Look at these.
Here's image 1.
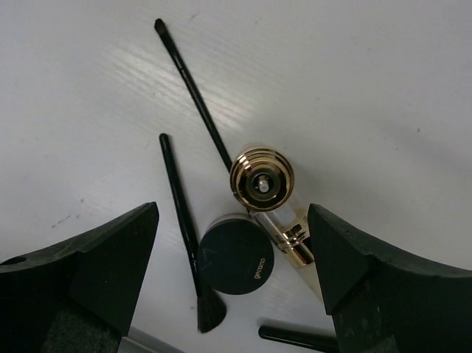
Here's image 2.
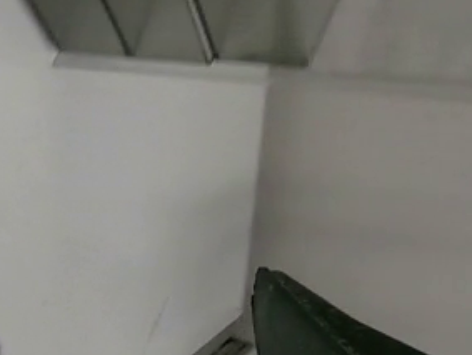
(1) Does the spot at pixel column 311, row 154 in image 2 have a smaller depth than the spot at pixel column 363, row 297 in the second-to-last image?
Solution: No
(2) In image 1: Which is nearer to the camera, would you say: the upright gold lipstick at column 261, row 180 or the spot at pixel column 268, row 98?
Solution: upright gold lipstick at column 261, row 180
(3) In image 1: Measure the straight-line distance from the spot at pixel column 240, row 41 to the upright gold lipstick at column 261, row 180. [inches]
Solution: 5.5
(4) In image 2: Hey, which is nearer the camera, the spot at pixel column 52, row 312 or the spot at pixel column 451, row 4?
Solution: spot at pixel column 52, row 312
